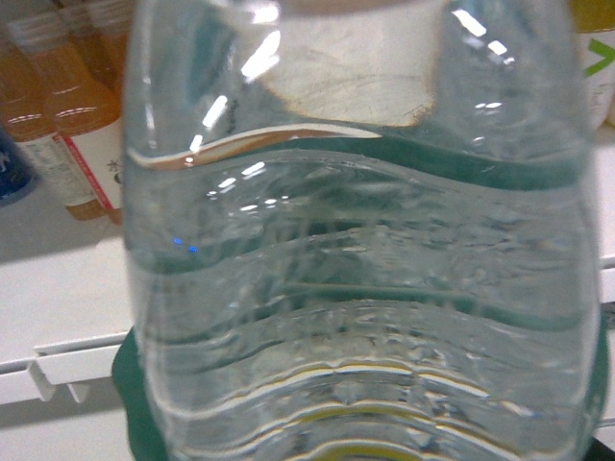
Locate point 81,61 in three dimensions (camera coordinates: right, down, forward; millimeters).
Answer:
(-202, -154, 332)

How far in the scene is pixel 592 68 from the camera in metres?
0.333

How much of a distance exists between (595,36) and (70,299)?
501mm

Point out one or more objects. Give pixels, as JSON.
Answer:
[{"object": "clear ribbed water bottle", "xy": [364, 239]}]

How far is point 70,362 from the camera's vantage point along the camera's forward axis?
0.298 metres

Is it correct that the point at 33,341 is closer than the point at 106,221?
Yes

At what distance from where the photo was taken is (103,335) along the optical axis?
0.964 ft

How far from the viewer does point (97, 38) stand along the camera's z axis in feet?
1.078

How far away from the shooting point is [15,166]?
52.4 centimetres

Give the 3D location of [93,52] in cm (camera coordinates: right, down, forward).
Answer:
(-19.3, -16.3, 33.3)

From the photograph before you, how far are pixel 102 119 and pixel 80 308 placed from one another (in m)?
0.170

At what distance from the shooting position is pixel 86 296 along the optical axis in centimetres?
33.7

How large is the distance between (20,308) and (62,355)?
0.318 feet

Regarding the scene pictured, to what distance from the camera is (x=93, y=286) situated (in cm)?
34.5

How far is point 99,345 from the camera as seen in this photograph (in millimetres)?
296

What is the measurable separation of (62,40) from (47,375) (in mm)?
275
